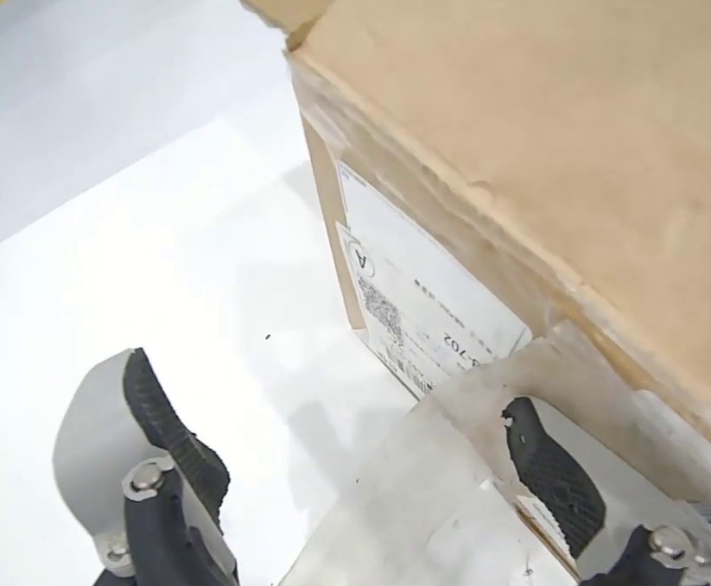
From where the picture was taken, the spot at pixel (98,203) is about 0.317m away.
The spot at pixel (220,334) and the spot at pixel (85,114) differ in depth, and the closer of them is the spot at pixel (220,334).
Relative to the camera, the spot at pixel (238,354) sits at a depth of 0.250m.
The spot at pixel (178,301) has a depth from the camera of 0.272m.
The z-distance from the camera to the spot at pixel (129,299) is 0.276m.
